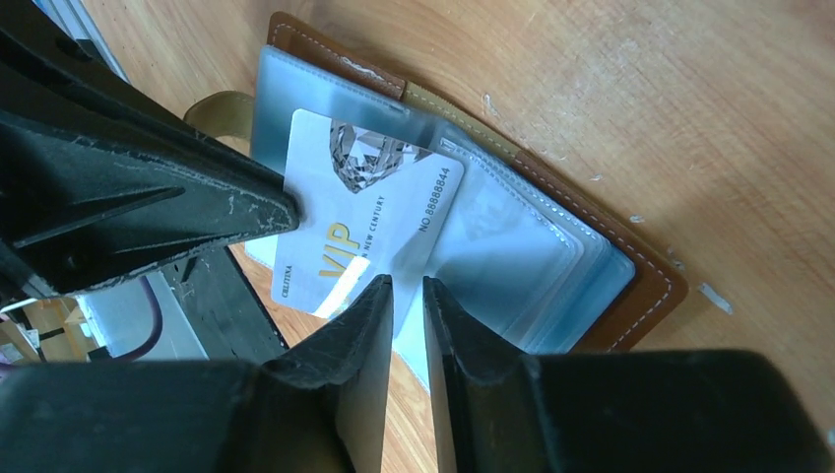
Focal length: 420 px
Horizontally in the image, is the pale credit card on the left or the right of the card holder at [653, 293]?
1) right
2) left
2
Which way does the card holder at [653, 293] have to go in the picture to reach the pale credit card? Up or down?
1) up
2) down
1
